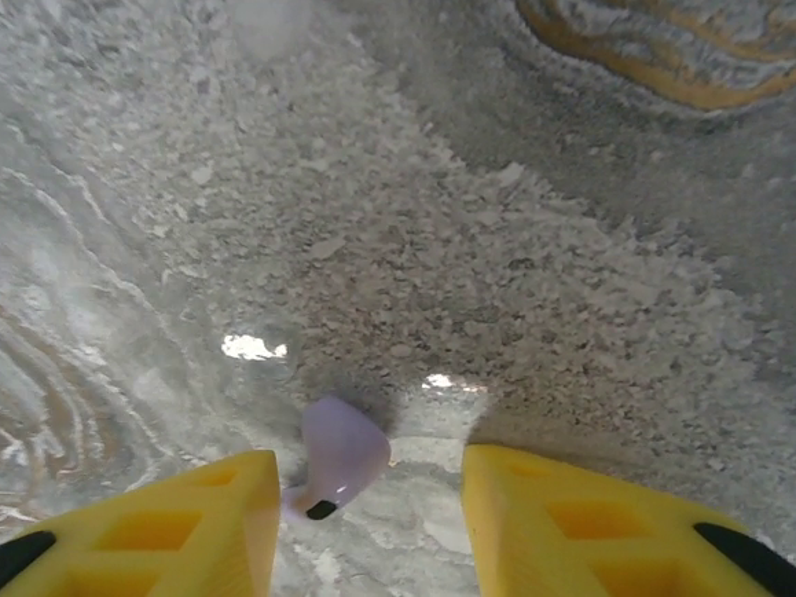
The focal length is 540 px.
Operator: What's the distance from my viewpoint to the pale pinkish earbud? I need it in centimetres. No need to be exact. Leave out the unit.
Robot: 9
